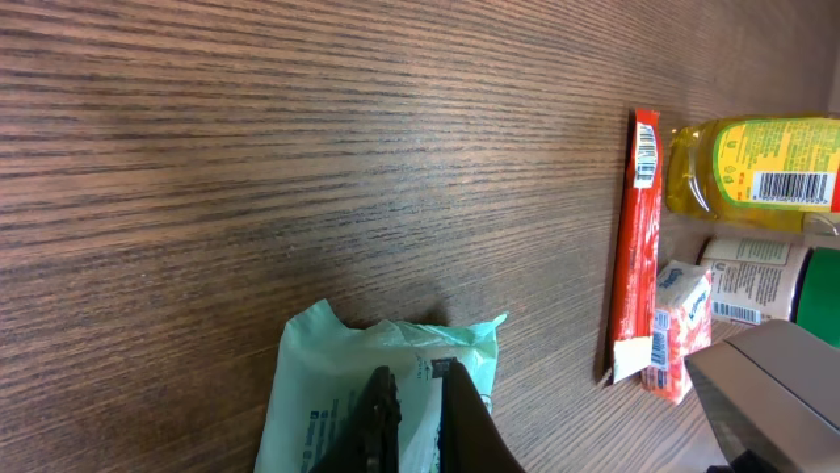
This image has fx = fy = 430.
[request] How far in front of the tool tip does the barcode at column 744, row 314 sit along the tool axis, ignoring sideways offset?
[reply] 18 centimeters.
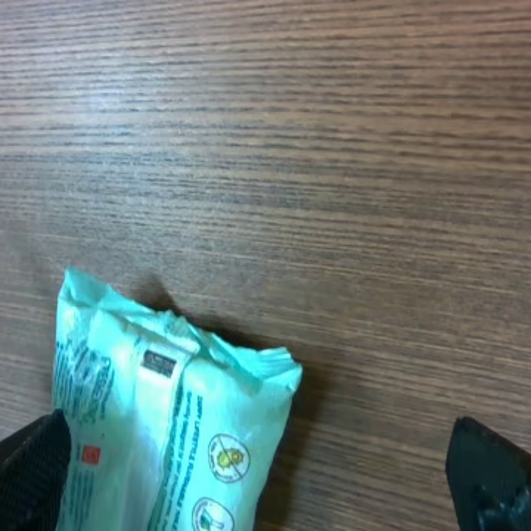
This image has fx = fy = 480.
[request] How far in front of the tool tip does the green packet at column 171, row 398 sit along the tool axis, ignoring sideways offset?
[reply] 3 centimeters.
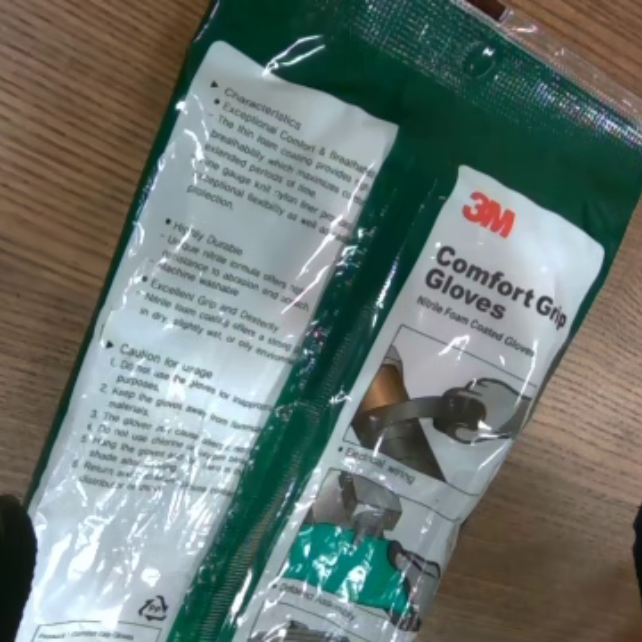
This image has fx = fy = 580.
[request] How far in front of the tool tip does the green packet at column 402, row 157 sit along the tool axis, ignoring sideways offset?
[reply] 8 centimeters.
